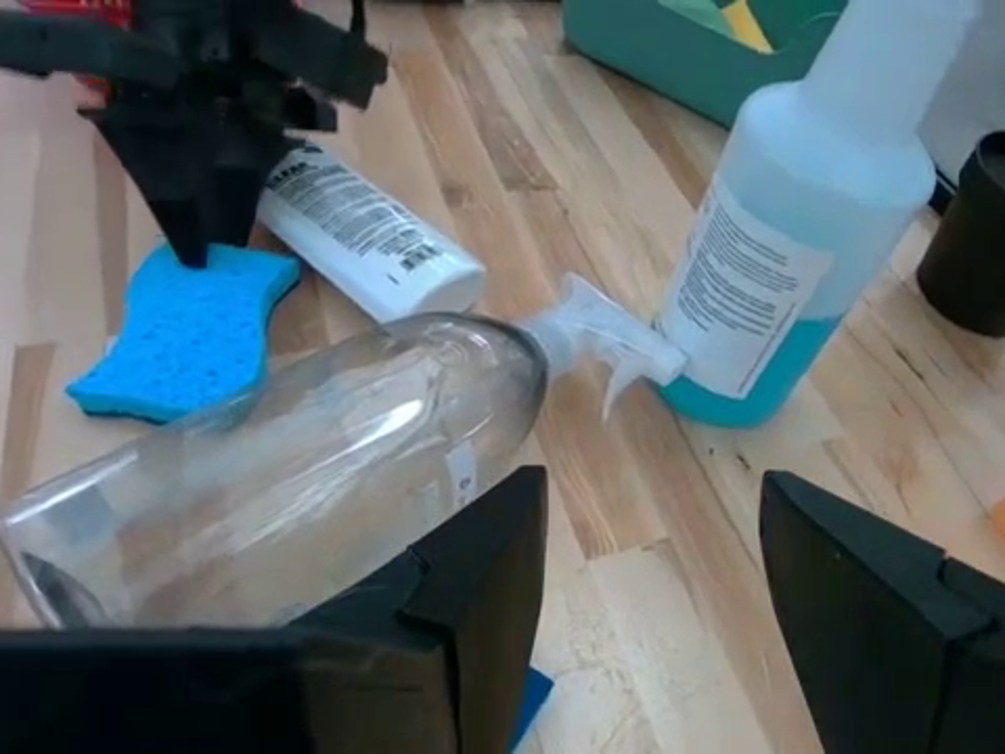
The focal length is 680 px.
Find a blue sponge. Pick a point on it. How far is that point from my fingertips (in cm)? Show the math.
Where the fingertips would meet: pixel (656, 497), depth ≈ 10.9 cm
Blue sponge: pixel (183, 359), depth ≈ 30.7 cm
Ahead = object depth - fingertip depth = 30.7 - 10.9 = 19.8 cm
Right of the fingertips ≈ -19.5 cm
Down from the fingertips ≈ -2.8 cm
Total distance = sqrt(ahead^2 + right^2 + down^2) = sqrt(19.8^2 + (-19.5)^2 + (-2.8)^2) = 27.9 cm
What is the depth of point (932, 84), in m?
0.25
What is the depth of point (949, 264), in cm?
46.3
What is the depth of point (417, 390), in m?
0.27
